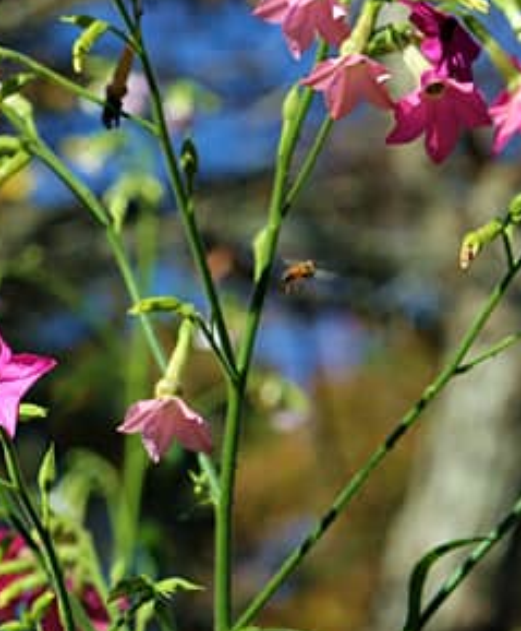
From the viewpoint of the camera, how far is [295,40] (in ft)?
3.32

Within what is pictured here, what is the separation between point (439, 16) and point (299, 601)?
398 inches

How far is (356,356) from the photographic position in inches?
460

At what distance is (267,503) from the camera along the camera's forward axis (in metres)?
11.8

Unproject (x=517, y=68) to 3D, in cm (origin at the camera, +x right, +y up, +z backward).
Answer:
(17, 16, -116)

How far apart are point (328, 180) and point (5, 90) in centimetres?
617

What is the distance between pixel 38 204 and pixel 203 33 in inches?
72.7

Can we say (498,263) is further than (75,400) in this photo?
Yes

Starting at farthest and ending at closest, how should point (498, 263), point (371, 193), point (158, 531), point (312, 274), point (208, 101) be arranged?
1. point (371, 193)
2. point (498, 263)
3. point (208, 101)
4. point (158, 531)
5. point (312, 274)

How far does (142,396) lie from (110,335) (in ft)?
0.25

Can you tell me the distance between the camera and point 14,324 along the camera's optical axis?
597cm

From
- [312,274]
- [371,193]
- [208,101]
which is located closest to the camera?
[312,274]

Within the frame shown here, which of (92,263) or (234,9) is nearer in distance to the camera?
(92,263)

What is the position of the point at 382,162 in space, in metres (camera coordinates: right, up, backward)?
(0.55, 0.69, -7.88)

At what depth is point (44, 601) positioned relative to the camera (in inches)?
41.2

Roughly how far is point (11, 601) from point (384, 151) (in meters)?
6.58

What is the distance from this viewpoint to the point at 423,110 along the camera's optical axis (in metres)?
1.01

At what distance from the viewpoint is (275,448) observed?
1167cm

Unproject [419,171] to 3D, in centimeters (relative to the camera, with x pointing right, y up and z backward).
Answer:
(48, 43, -526)

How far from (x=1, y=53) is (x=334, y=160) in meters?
7.55

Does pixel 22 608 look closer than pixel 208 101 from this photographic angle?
Yes

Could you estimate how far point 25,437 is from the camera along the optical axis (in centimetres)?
664

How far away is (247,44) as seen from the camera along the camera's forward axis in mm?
6986
